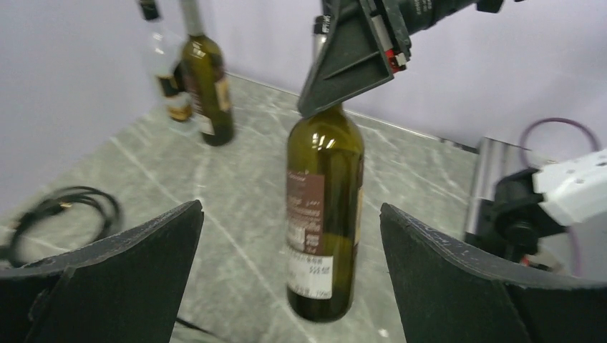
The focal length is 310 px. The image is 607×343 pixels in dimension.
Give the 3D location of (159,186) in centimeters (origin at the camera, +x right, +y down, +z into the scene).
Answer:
(-26.2, 2.5, 56.5)

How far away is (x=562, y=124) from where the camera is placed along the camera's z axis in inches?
23.12

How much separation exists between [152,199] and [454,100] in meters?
0.63

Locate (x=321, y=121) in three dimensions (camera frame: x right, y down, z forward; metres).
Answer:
(0.016, -0.044, 0.264)

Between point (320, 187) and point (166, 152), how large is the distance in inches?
18.40

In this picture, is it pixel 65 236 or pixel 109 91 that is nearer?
pixel 65 236

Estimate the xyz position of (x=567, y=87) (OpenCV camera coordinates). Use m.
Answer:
(0.471, -0.153, 0.544)

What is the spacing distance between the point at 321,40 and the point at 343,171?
11.1cm

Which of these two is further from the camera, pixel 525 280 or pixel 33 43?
pixel 33 43

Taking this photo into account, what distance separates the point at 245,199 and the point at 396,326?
311mm

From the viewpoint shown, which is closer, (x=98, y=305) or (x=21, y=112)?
(x=98, y=305)

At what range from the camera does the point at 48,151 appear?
1.812 feet

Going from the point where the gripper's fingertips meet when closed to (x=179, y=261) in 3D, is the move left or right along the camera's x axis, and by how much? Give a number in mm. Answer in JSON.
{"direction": "left", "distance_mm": 43}

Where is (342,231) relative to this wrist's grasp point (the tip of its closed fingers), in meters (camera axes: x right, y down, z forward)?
(0.043, 0.036, 0.134)

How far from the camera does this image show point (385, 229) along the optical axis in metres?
0.14

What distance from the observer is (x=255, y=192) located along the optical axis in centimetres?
56.2

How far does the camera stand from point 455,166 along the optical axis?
619 mm

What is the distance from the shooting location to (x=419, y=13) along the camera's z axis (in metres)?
0.24

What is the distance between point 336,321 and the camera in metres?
0.42

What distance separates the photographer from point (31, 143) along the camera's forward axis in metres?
0.53

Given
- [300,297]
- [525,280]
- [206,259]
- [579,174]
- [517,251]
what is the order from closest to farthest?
[525,280] → [300,297] → [579,174] → [517,251] → [206,259]

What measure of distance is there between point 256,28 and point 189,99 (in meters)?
0.29

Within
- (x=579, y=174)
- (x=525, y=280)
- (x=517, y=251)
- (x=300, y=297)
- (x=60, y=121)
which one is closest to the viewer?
(x=525, y=280)

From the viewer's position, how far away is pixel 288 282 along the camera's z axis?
31.2cm

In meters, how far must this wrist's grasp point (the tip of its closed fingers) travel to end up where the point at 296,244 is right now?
0.15

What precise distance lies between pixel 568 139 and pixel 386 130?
34.7 cm

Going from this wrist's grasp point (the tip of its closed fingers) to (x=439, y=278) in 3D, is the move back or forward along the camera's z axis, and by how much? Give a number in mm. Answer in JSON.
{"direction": "back", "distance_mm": 64}
